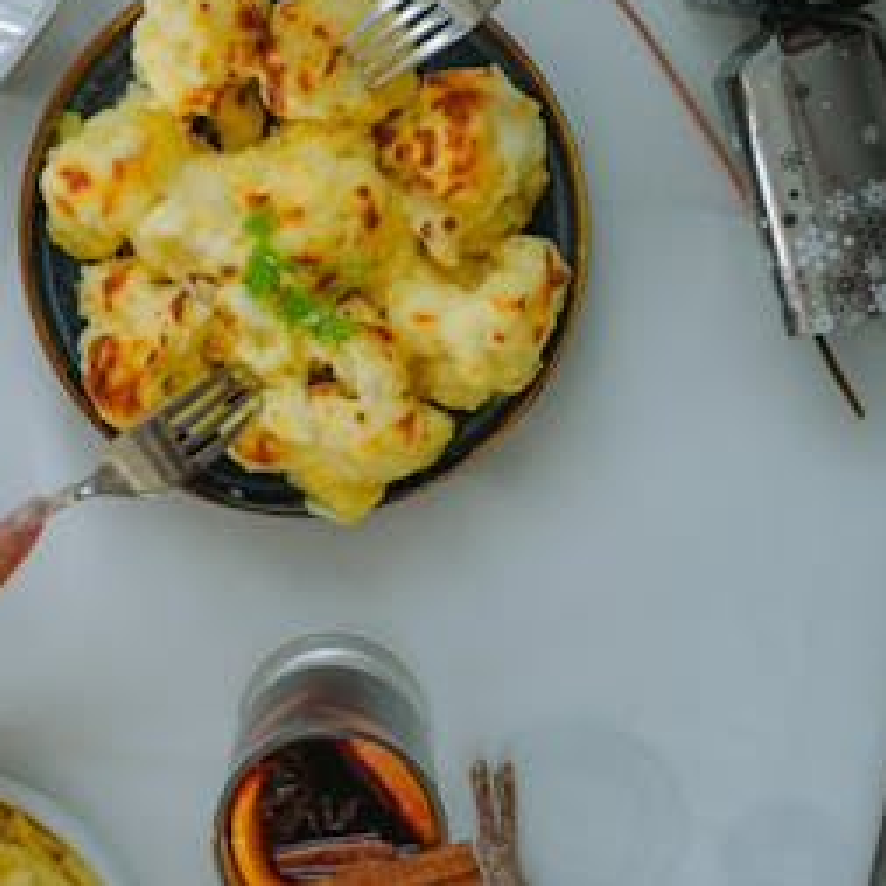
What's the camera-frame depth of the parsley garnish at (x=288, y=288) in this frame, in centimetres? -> roughly 75.2 centimetres
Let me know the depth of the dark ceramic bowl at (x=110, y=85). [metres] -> roughly 0.797 metres
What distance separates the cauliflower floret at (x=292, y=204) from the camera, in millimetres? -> roughly 746 millimetres
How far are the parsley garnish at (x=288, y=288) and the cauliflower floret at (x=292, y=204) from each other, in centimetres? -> roughly 2.6 centimetres
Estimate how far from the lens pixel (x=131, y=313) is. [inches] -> roughly 30.1 inches
